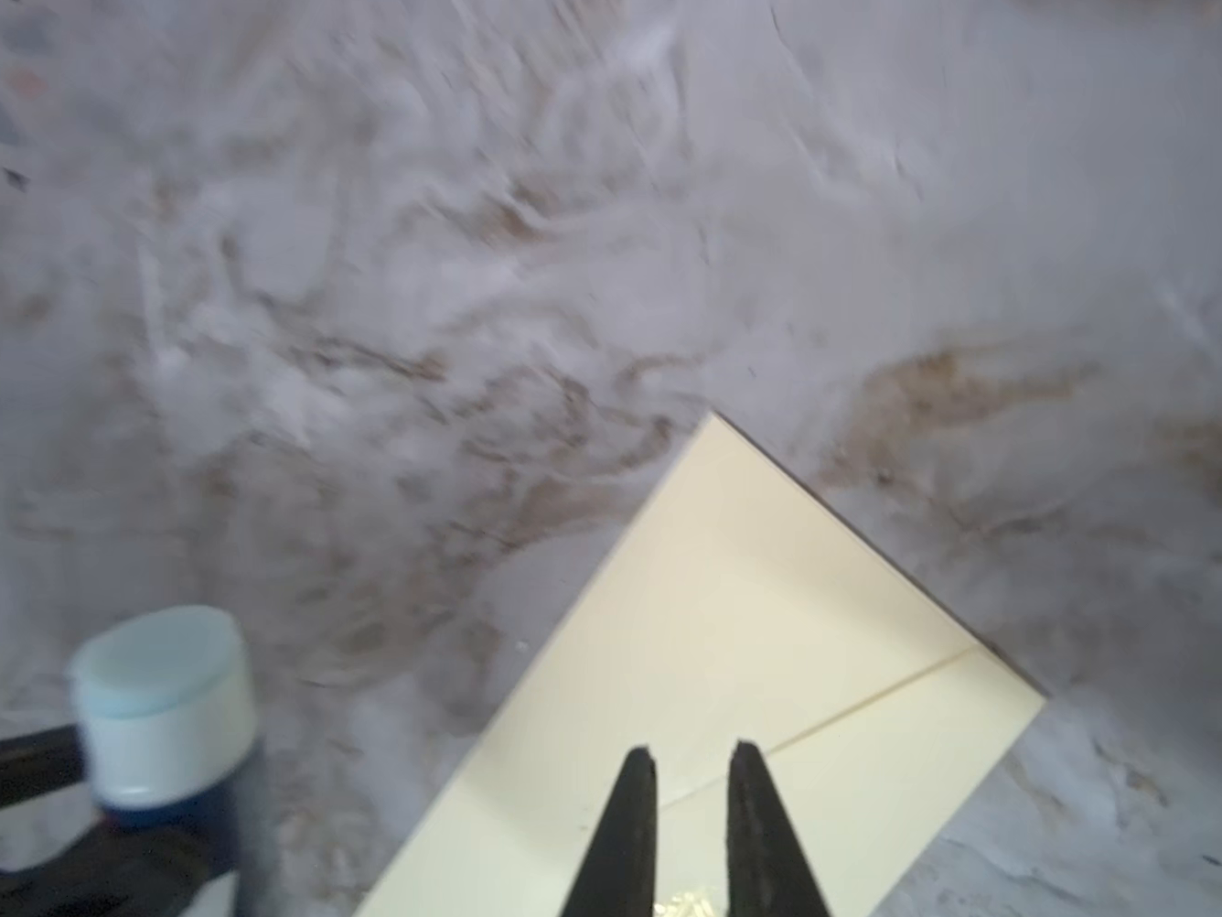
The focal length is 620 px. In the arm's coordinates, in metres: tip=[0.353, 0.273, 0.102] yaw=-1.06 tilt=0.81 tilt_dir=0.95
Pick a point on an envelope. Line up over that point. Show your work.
Envelope: at (744, 624)
Spot straight below the gripper: (809, 698)
Offset right in the picture ~ -0.018 m
Offset up in the picture ~ 0.018 m
Picture right, in the arm's axes = (cos(yaw), sin(yaw)) = (cos(-1.06), sin(-1.06)) = (0.489, -0.872)
Picture up, in the arm's axes = (-sin(yaw), cos(yaw)) = (0.872, 0.489)
Move = offset right * picture right + offset up * picture up = -0.018 * (0.489, -0.872) + 0.018 * (0.872, 0.489) = (0.007, 0.024) m
Target = tip + move = (0.353, 0.273) + (0.007, 0.024) = (0.360, 0.297) m
Length of the move = sqrt(0.007**2 + 0.024**2) = 0.025 m
Lined up before the move (within 0.02 m)? 0.025 >= 0.02, so no
